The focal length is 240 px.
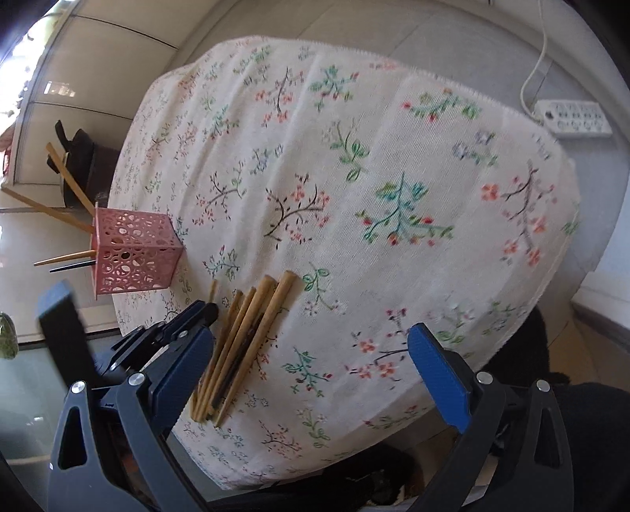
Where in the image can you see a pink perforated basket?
(133, 251)

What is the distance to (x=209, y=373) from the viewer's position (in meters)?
0.23

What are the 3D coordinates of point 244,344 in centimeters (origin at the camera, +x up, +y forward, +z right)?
(-7.2, 19.7, -5.8)

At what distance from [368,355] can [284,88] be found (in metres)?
0.22

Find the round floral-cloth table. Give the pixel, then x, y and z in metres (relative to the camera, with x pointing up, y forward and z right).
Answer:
(354, 157), at (0.067, 0.145, 0.028)

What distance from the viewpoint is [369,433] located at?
5.80 inches

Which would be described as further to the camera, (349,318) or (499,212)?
(349,318)

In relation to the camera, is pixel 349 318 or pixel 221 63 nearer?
pixel 349 318

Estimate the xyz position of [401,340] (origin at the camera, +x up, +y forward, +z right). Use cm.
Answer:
(-4.8, 13.3, 5.5)

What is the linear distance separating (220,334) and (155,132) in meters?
0.31

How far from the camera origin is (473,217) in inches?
4.34

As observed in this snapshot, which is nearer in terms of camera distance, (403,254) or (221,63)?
(403,254)

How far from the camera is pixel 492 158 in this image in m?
0.10

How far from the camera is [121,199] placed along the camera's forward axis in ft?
1.16

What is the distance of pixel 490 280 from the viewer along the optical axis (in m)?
0.11

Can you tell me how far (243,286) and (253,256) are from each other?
29 millimetres

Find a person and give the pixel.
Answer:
(590, 433)

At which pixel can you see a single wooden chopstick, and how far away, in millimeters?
[213, 289], 218 millimeters

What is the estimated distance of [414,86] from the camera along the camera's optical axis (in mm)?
119

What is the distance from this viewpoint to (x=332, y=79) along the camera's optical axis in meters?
0.15

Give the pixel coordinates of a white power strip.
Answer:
(571, 118)

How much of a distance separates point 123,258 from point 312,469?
0.929 feet
